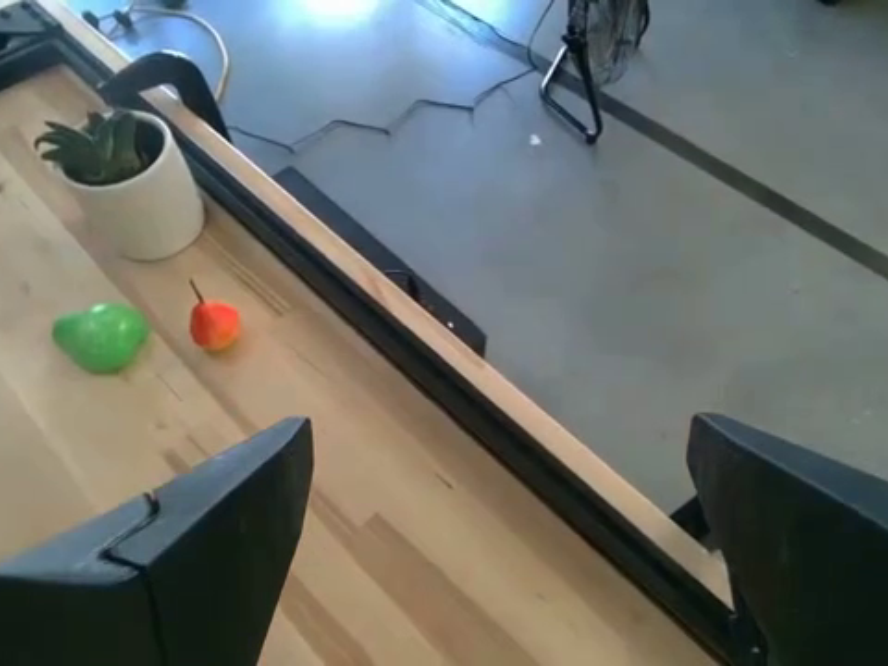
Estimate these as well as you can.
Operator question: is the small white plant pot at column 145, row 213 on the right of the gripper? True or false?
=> false
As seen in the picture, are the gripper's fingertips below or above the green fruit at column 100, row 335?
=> below
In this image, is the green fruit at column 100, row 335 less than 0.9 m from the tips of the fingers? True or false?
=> true
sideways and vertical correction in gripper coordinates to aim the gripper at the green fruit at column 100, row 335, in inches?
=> left: 9.3 in / down: 3.1 in
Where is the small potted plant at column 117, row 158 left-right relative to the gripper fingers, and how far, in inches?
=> left: 9.2 in
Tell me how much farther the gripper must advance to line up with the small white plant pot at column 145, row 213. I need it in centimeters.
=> 30.6 cm
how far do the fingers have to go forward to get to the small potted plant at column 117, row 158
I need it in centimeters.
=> 30.9 cm
